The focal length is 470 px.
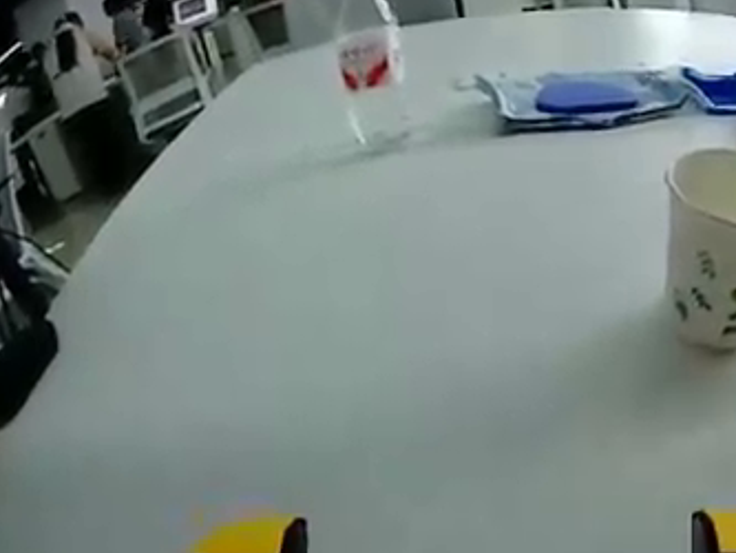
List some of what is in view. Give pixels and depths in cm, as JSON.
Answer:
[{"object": "paper cup", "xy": [732, 246], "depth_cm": 13.8}, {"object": "bottle", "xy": [368, 58], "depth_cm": 37.7}, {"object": "round white counter", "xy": [445, 430], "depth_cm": 19.3}]

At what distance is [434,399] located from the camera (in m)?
0.207

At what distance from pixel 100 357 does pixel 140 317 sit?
0.147 feet

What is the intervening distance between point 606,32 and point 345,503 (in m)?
0.859

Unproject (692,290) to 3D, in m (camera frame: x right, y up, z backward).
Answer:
(0.139, -0.004, -0.167)

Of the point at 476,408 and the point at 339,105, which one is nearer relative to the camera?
the point at 476,408

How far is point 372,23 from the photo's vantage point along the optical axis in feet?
1.189

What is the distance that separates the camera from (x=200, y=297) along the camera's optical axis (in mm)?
325

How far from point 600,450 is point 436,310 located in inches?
4.56

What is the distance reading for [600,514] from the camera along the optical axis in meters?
0.142

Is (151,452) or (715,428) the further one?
(151,452)

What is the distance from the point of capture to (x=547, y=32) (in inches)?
28.60

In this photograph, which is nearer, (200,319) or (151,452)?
(151,452)

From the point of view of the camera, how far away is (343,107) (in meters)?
0.568

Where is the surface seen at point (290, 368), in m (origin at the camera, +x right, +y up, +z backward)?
(-0.043, -0.048, -0.247)

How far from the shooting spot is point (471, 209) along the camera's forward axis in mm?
317

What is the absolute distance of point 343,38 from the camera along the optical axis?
0.376 m

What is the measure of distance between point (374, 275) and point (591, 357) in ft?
0.457
